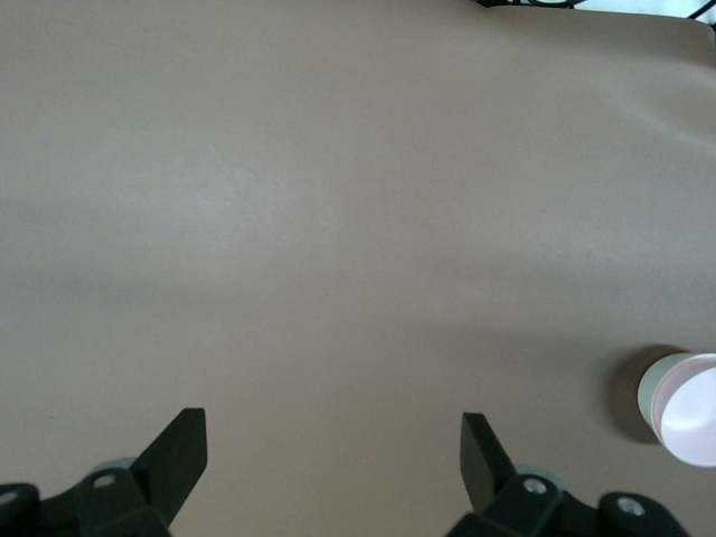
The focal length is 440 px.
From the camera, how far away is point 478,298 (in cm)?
49.3

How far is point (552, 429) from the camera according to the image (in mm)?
498

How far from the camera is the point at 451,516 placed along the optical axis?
1.671 feet

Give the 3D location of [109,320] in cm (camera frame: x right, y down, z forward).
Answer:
(-30.3, 5.7, 51.8)

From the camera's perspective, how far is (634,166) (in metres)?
0.475

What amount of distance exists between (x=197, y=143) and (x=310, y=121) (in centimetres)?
13.4

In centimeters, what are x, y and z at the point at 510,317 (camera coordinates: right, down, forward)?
(17.0, 5.0, 49.3)

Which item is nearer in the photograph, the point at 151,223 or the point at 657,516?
the point at 657,516

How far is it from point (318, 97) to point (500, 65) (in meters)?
0.205

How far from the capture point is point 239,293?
50.7cm

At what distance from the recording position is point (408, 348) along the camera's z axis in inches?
19.73

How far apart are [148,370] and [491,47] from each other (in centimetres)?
54.4

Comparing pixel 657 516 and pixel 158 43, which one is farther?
pixel 158 43

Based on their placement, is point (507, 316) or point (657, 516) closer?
point (657, 516)

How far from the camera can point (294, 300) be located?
0.505m

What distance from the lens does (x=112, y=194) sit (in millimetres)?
507

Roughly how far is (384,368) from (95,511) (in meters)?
0.421

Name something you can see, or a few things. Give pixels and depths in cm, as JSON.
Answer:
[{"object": "pink bowl", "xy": [688, 416], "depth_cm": 44.1}, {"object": "white bowl", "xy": [648, 393], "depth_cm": 46.7}]
